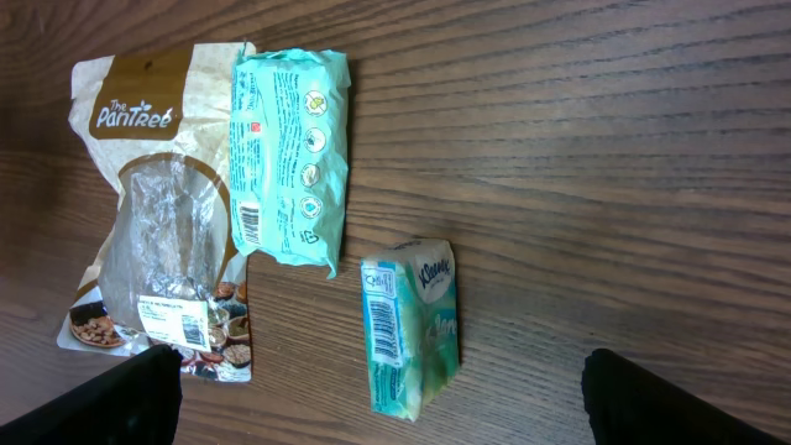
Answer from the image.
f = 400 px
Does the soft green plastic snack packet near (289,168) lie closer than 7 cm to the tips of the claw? no
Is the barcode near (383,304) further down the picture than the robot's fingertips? No.
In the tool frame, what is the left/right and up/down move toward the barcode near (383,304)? Move the gripper 4 mm left and 35 mm down.
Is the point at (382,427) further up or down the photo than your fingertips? The point at (382,427) is further down in the photo.
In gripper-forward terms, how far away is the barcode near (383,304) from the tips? The barcode near (383,304): 73 mm.
